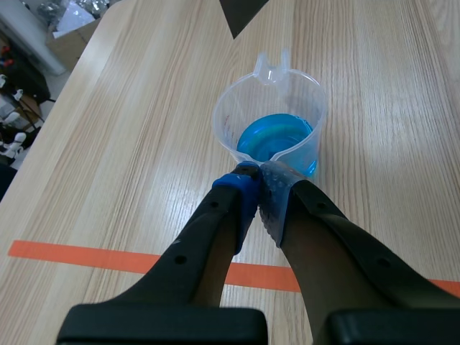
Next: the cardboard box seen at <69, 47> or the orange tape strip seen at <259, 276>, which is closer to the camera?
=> The orange tape strip
